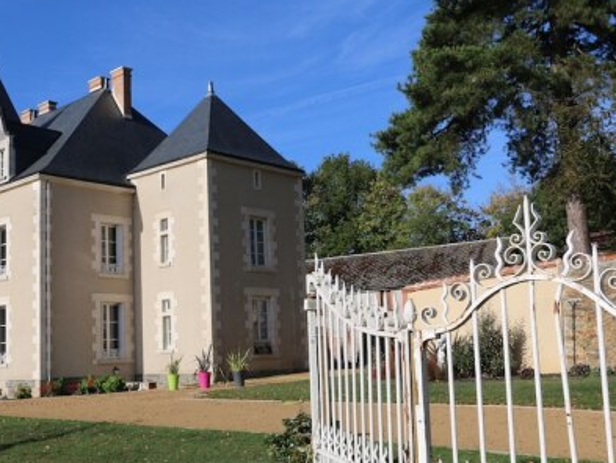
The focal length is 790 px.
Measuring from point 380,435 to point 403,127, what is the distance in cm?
1823

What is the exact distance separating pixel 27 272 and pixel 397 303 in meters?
19.6

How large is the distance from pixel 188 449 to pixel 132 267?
1434cm

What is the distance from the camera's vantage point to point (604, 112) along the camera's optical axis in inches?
788

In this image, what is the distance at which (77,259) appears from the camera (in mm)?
21805

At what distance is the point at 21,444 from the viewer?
10517 mm

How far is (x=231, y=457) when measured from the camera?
845 centimetres

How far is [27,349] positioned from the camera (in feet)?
68.6

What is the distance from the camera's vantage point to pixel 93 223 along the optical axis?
22.3m

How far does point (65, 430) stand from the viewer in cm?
1148

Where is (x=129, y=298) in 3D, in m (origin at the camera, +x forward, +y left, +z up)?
(22.77, 5.24, -1.98)

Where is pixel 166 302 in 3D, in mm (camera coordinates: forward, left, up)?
(21999, 3981, -1992)

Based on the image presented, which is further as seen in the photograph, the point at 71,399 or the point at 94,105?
the point at 94,105

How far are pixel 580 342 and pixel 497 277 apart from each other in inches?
591

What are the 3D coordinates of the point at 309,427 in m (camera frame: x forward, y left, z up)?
(5.74, -0.01, -1.43)

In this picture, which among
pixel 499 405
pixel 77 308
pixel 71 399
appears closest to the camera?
pixel 499 405

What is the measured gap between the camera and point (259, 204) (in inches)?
912

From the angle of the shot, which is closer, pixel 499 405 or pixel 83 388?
pixel 499 405

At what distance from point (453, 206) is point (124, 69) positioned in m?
24.8

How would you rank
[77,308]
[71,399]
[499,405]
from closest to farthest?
1. [499,405]
2. [71,399]
3. [77,308]

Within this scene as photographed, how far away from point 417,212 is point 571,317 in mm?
29156

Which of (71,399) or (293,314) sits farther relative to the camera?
(293,314)

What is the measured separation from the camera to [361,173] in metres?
48.5
